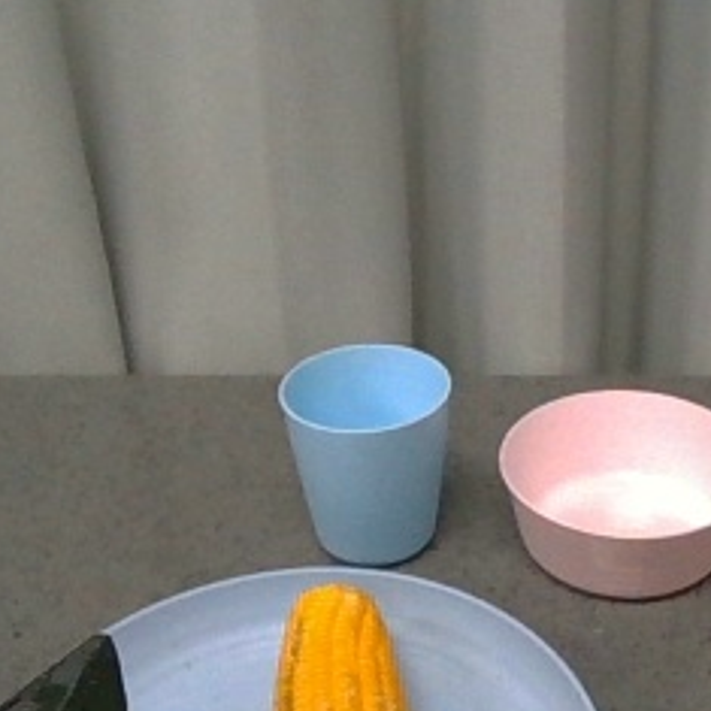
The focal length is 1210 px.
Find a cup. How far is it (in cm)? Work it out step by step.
Position in the image: (337, 388)
Edge pixels: (294, 453), (443, 453)
Apparent span = 443 - 294 = 149 px
Physical span ≈ 6.5 cm
Depth = focal length * physical span / apparent span = 1210 * 6.5 / 149 = 52.8 cm
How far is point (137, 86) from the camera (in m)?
0.64
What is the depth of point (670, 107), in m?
0.67
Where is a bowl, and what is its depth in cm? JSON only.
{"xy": [633, 485], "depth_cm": 60.8}
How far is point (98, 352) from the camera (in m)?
0.72
